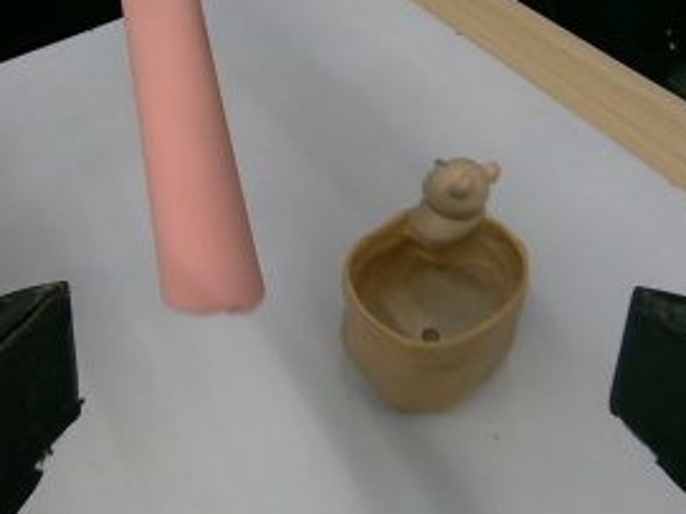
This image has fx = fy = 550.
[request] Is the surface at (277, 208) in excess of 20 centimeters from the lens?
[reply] yes
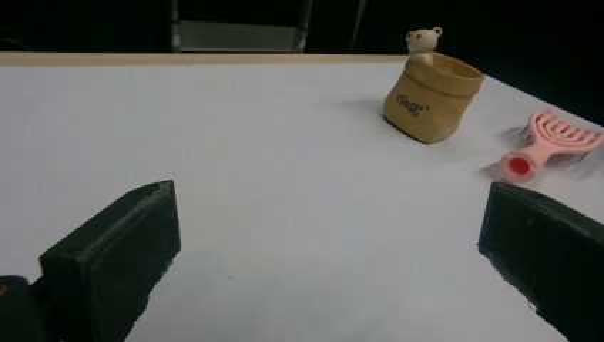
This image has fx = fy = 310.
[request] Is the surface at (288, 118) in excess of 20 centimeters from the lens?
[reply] yes
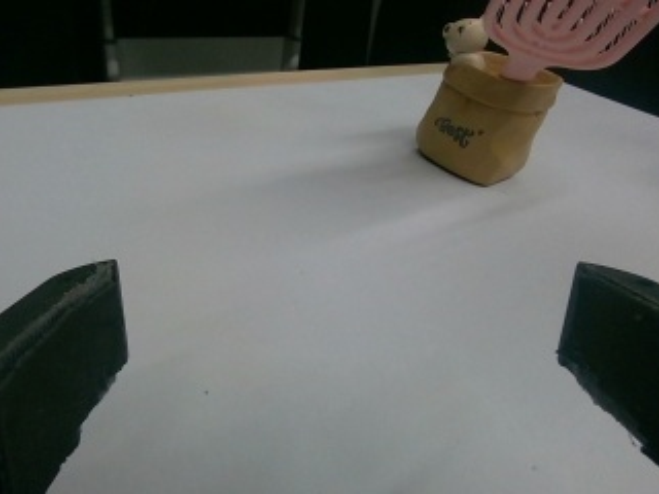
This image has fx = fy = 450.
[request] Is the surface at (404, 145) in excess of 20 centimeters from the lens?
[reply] yes
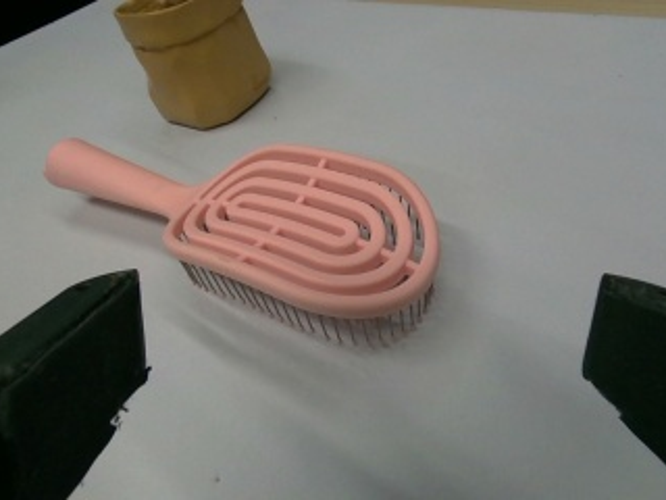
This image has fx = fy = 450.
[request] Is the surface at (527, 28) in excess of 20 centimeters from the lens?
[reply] yes
